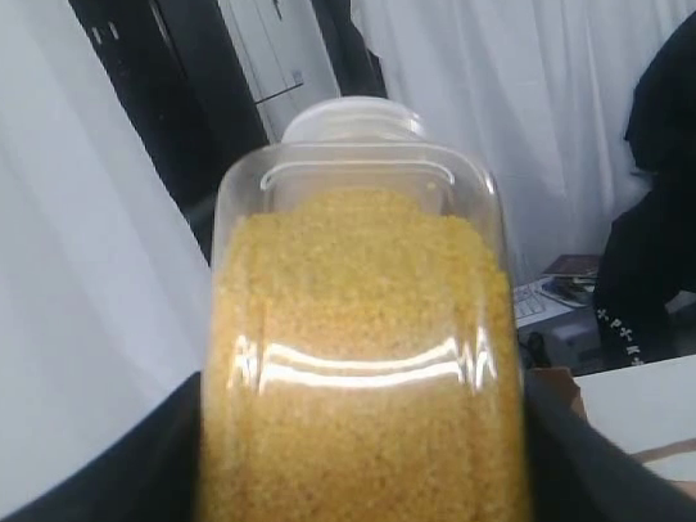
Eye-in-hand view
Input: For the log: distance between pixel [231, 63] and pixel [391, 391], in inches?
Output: They're about 86.7 inches apart.
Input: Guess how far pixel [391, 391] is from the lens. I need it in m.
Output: Around 0.089 meters.
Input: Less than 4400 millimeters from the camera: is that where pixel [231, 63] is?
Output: Yes.
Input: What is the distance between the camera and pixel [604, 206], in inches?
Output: Maybe 86.1 inches.
